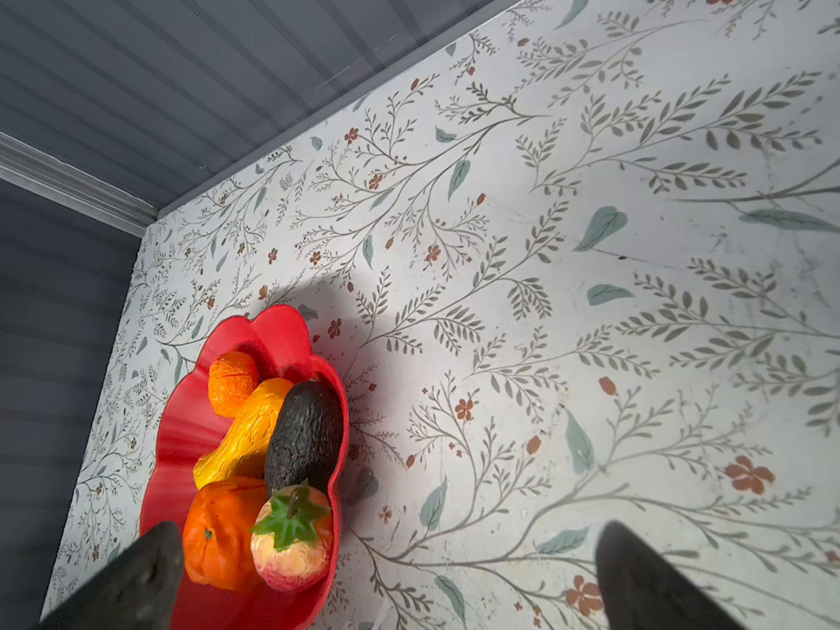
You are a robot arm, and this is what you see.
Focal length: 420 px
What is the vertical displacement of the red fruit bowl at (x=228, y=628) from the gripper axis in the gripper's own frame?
Down: 23.9 centimetres
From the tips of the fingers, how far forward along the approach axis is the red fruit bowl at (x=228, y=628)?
10.9 centimetres
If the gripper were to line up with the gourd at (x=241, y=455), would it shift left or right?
Left
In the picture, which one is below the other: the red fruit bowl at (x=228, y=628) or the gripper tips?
The red fruit bowl at (x=228, y=628)
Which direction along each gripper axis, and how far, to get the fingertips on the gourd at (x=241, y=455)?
Left: 11.6 centimetres / down: 16.0 centimetres / forward: 18.7 centimetres
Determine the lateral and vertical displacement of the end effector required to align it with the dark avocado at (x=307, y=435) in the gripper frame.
Left: 5.4 centimetres / down: 11.2 centimetres
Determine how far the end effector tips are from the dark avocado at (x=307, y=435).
20.0 centimetres
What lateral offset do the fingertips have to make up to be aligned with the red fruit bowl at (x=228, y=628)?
Left: 11.4 centimetres
